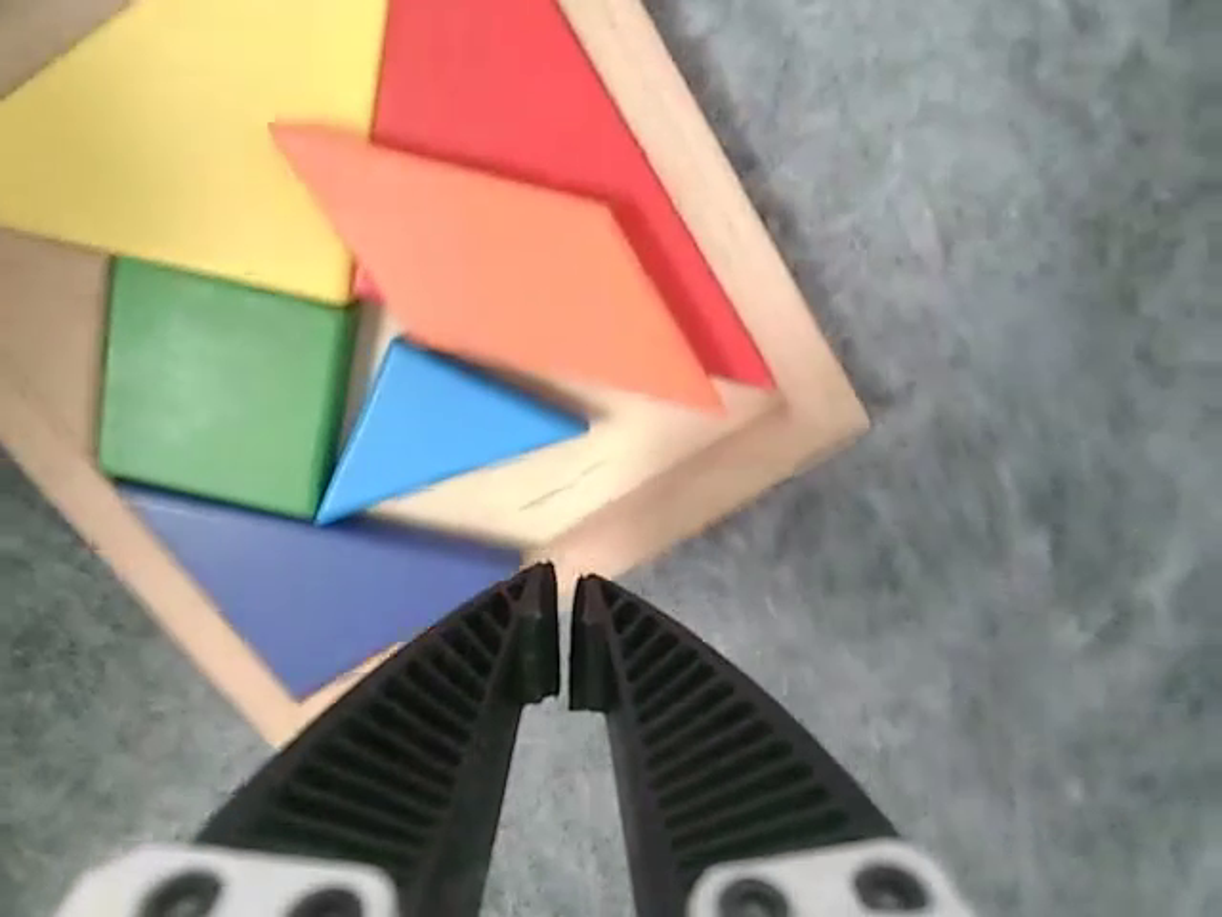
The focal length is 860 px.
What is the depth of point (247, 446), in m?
0.139
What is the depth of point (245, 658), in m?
0.152
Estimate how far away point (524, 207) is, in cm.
12.7
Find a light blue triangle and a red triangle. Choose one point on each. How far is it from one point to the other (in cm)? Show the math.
Light blue triangle: pixel (440, 421), depth ≈ 14.0 cm
Red triangle: pixel (489, 81), depth ≈ 12.6 cm
Offset in the image plane ≈ 5.0 cm
Depth offset = 14.0 − 12.6 = 1.4 cm
Straight-line distance = √(offset in the image plane² + depth offset²) = √(5.0² + 1.4²) = 5.2 cm
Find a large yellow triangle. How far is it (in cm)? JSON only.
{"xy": [138, 151], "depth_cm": 12.8}
